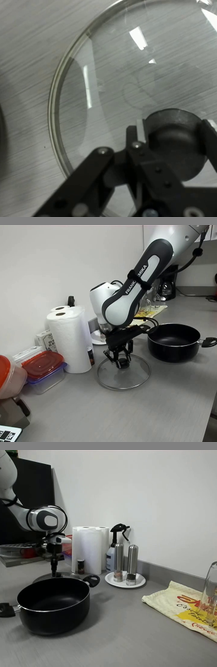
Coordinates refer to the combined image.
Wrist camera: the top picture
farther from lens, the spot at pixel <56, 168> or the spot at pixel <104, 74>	the spot at pixel <56, 168>
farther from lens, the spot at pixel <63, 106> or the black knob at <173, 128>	the spot at pixel <63, 106>
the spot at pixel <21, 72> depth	24.4 centimeters
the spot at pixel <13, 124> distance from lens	26.6 centimeters
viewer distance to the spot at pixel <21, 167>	28.0 centimeters
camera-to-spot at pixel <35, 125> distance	25.9 centimeters
